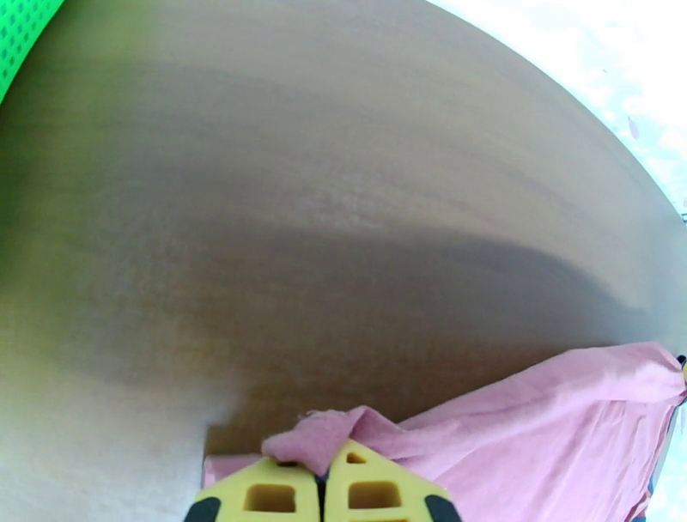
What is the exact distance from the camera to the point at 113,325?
0.12 metres

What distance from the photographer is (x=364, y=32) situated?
0.552 feet

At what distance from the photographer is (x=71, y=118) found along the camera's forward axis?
0.389 feet

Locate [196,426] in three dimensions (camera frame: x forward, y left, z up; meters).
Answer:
(0.128, 0.053, -0.062)

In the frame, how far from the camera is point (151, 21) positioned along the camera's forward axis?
5.18 inches

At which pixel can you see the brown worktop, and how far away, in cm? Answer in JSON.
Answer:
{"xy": [344, 215], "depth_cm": 15.5}

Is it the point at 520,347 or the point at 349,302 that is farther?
the point at 520,347

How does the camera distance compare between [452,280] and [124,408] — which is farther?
[452,280]

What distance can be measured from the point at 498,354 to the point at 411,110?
138 millimetres

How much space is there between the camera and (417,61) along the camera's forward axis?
177 mm

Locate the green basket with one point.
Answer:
(22, 34)

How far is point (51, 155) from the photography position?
0.12 metres

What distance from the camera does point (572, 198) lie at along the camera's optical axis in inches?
8.38

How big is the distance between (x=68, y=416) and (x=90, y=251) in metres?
0.07

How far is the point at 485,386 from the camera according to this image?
171 mm

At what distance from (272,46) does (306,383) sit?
157 millimetres

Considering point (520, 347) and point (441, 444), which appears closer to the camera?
point (441, 444)

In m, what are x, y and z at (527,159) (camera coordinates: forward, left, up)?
(0.199, -0.130, 0.072)

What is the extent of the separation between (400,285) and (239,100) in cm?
11.0
